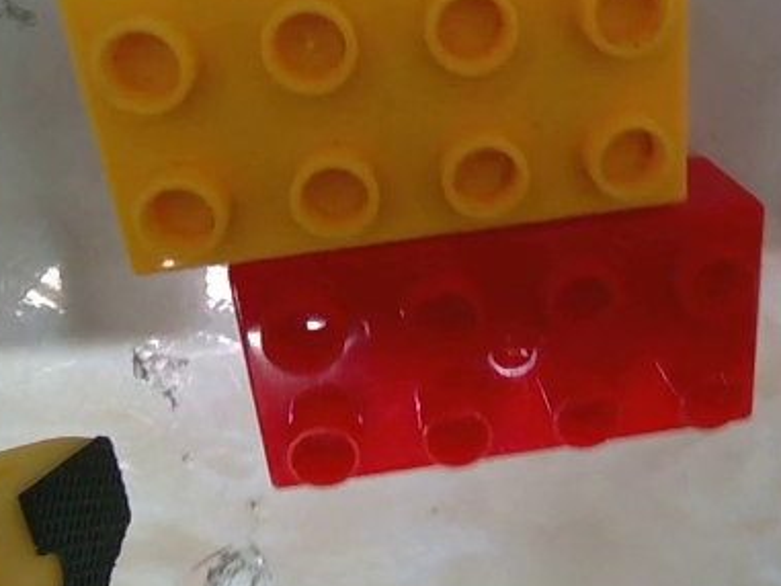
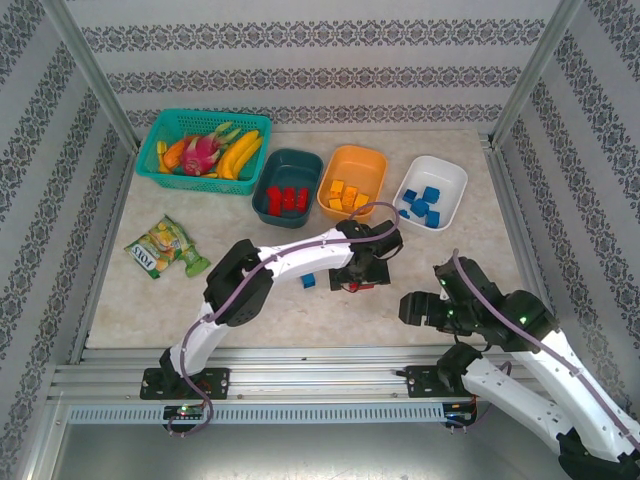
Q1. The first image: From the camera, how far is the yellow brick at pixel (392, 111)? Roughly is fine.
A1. The camera is 8 cm from the yellow brick at pixel (392, 111).

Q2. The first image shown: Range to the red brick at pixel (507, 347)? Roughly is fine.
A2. It's about 10 cm away.

